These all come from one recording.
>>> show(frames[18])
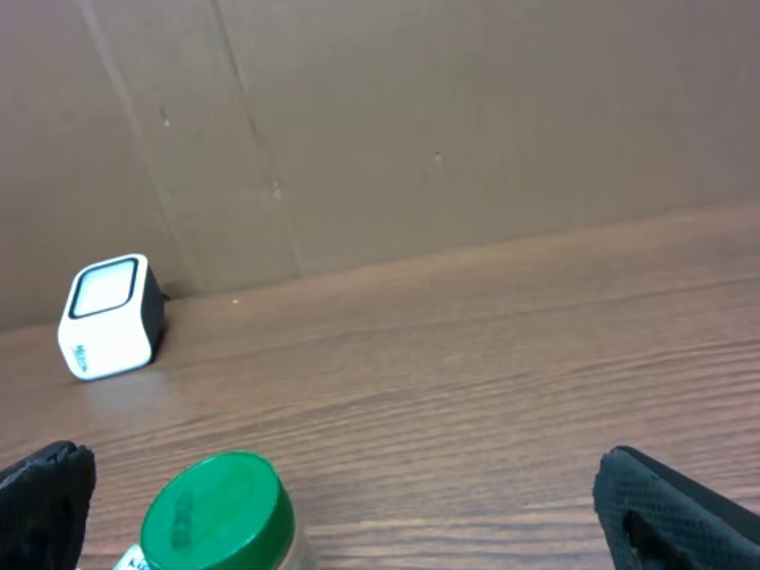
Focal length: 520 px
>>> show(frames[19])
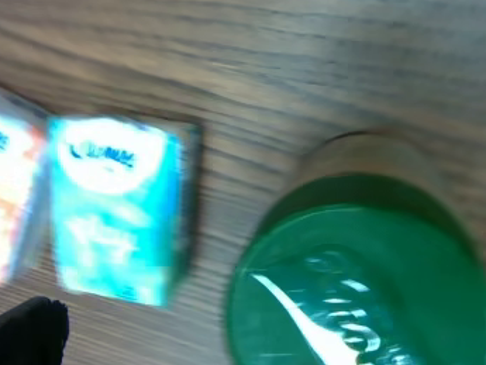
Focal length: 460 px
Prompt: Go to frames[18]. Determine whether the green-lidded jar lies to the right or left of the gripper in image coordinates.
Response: left

